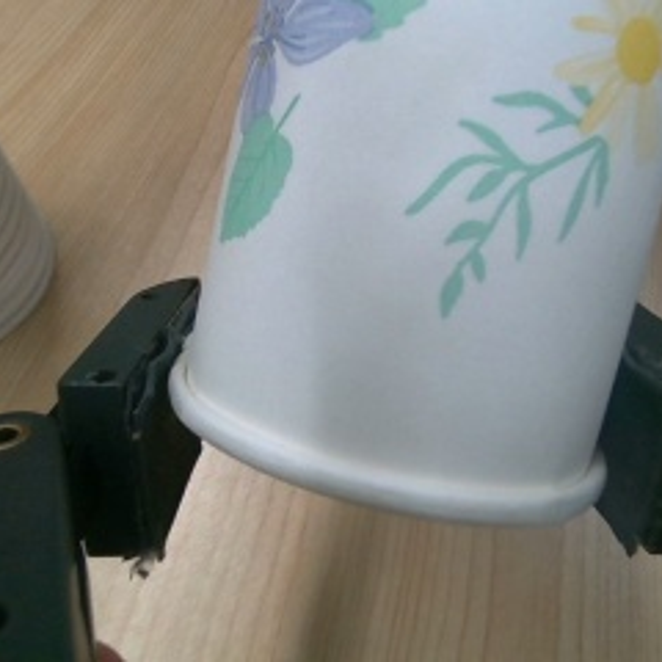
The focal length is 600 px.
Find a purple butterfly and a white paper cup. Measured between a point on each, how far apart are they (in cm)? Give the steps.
Purple butterfly: pixel (304, 28), depth ≈ 6.2 cm
White paper cup: pixel (459, 133), depth ≈ 5.9 cm
Gap across the image ≈ 2.0 cm
Depth gap = 6.2 − 5.9 = 0.3 cm
Distance = √(gap across the image² + depth gap²) = √(2.0² + 0.3²) = 2.0 cm
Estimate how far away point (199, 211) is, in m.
0.210
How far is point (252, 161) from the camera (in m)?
0.069
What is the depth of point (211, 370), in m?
0.073
